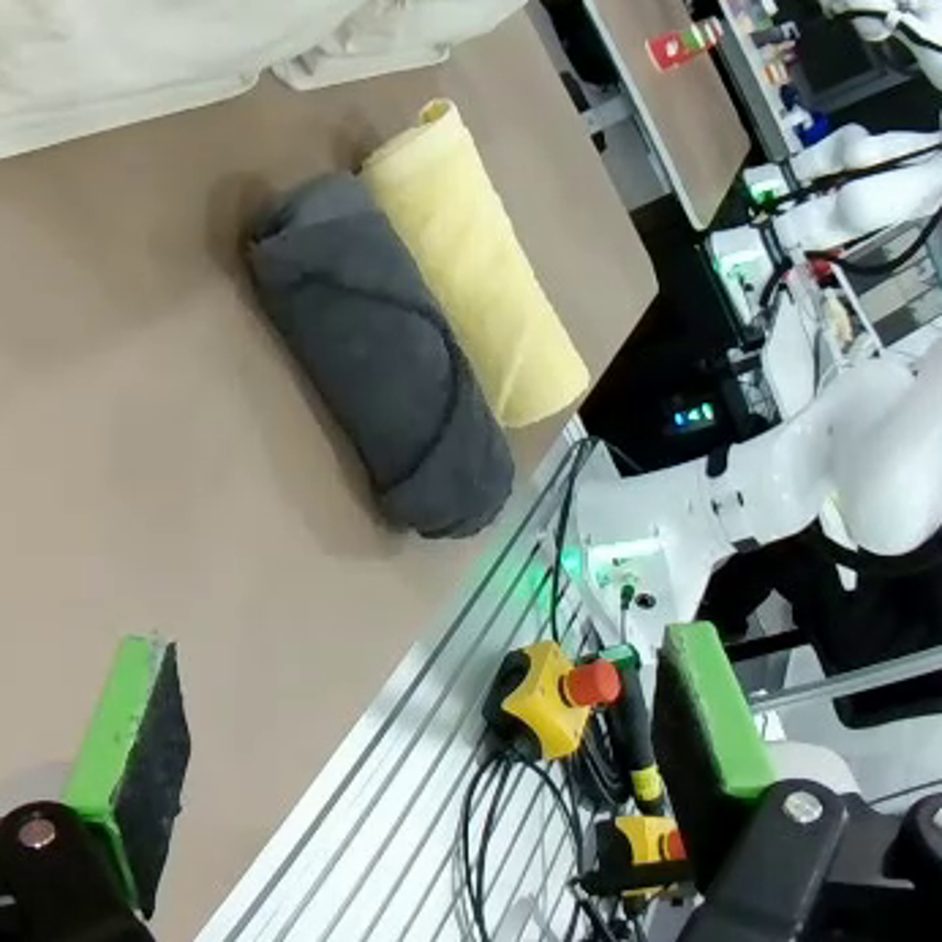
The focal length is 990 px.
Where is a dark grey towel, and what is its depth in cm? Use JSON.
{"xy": [358, 314], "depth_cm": 50.0}
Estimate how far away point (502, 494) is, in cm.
53.7
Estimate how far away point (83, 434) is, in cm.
40.1
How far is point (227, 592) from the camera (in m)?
0.439
